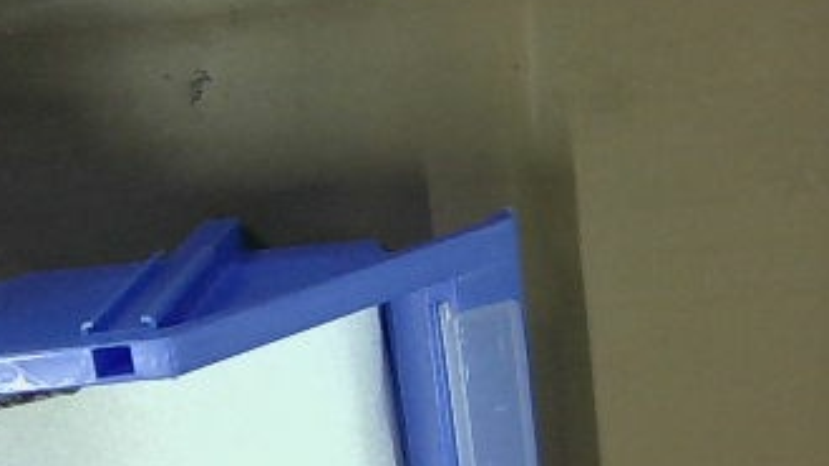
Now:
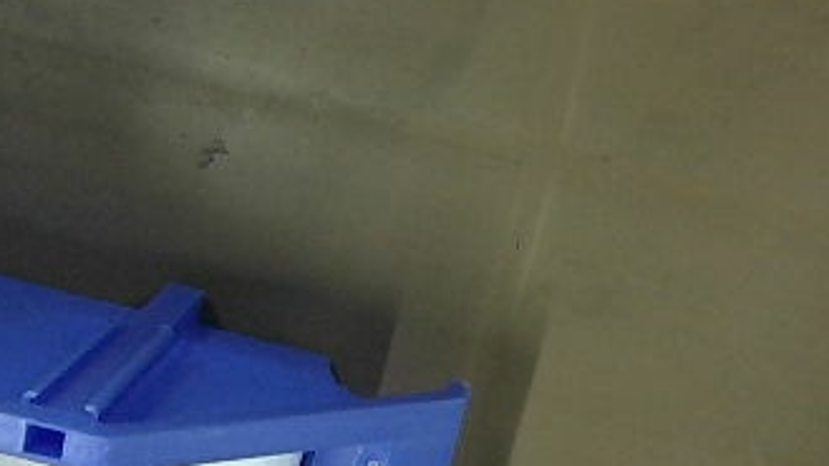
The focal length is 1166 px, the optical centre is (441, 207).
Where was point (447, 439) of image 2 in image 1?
[508, 263]
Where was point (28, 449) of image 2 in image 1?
[102, 375]
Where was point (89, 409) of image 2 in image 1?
[145, 320]
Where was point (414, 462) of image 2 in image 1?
[482, 292]
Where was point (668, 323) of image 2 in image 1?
[688, 89]
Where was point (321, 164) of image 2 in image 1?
[304, 57]
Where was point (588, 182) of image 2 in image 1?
out of view
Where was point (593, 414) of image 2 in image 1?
[647, 204]
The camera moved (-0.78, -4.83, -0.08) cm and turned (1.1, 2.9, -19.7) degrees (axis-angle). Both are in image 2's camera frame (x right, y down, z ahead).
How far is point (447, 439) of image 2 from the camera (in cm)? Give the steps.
Same point in image 1: (508, 263)
Lens distortion: small
With the camera's turn undone = (508, 263) rotated by (-1.1, -2.9, 19.7) degrees = (424, 294)
Shift in y = 294 − 439 = -145 px
Pixels from centre = 294 − 207 = 87 px
Depth = (focal length × move down − pixels from centre × move ahead) ÷ shift = (1166 × (-4.83) − 87 × (-0.08)) ÷ (-145) = (-5631.78 − (-6.96)) ÷ (-145) = -5624.82 ÷ (-145) = 38.8 cm
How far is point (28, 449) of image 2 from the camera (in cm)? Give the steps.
Same point in image 1: (102, 375)
Lens distortion: small
With the camera's turn undone = (102, 375) rotated by (-1.1, -2.9, 19.7) degrees = (-4, 264)
Shift in y = 264 − 449 = -185 px
Pixels from centre = 264 − 207 = 57 px
Depth = (focal length × move down − pixels from centre × move ahead) ÷ shift = (1166 × (-4.83) − 57 × (-0.08)) ÷ (-185) = (-5631.78 − (-4.56)) ÷ (-185) = -5627.22 ÷ (-185) = 30.4 cm
